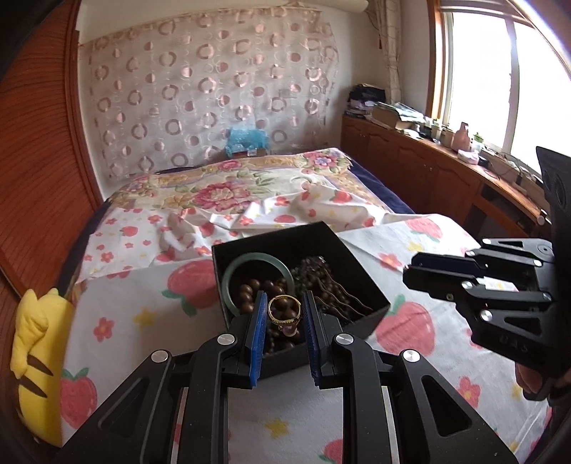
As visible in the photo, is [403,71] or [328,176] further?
[403,71]

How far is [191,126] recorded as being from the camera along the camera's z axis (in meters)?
1.566

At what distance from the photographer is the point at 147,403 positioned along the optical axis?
0.040 m

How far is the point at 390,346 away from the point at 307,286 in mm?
109

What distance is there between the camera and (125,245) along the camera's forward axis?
63.0cm

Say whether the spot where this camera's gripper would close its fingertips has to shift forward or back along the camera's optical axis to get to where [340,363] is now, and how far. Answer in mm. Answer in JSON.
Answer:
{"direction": "back", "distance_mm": 64}

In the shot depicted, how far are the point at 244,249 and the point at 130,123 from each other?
1.980m

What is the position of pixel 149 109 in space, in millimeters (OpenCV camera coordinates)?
(-1139, -1119, 1323)

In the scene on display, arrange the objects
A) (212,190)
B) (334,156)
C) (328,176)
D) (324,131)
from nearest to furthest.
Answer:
(212,190)
(328,176)
(334,156)
(324,131)

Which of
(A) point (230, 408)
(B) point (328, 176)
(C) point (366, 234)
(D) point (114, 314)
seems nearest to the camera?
(A) point (230, 408)

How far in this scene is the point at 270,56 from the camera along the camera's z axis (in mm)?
1362

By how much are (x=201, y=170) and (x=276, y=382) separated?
125.4cm

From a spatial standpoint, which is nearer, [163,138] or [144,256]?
[144,256]

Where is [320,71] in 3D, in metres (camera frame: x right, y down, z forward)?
(0.317, -1.559, 1.526)

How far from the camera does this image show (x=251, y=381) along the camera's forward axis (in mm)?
61

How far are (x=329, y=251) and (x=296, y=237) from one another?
4.0cm

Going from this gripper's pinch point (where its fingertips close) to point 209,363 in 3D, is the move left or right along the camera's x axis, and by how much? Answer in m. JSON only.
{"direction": "left", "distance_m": 0.024}

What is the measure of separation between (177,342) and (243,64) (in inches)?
78.55

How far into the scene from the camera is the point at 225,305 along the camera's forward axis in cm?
17.3

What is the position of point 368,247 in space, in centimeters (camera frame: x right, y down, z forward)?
(11.7, 0.6, 29.7)

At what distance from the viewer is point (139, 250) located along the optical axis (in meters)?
0.645

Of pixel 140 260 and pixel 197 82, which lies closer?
pixel 140 260

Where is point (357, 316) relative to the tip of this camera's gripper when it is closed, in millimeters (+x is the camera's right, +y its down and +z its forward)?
(69, 35, 64)

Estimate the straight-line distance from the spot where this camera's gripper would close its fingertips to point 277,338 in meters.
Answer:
0.076

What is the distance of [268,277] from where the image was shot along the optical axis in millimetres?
229

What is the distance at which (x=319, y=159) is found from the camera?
1270 mm

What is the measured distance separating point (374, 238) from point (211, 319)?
0.251 m
